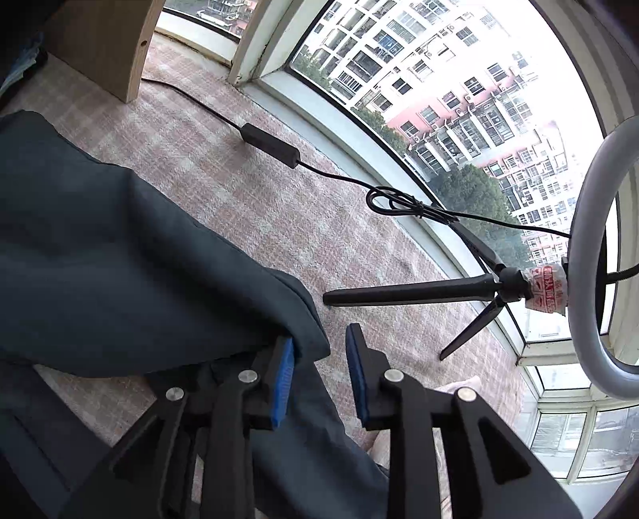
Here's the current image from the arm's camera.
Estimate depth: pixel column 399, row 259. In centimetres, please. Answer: 30.4cm
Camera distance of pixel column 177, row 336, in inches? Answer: 5.2in
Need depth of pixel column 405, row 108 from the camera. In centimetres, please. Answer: 23.0cm
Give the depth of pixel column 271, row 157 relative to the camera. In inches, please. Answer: 9.5in
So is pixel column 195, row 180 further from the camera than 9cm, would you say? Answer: yes
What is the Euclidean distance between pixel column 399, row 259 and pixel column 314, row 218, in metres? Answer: 0.126m
